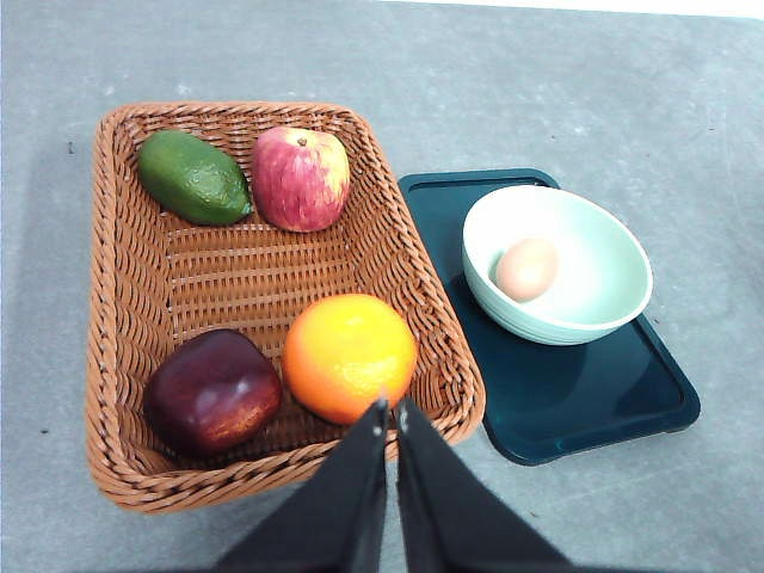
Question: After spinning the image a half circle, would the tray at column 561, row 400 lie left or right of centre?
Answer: left

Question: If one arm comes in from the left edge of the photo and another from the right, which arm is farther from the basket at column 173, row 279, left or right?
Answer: right

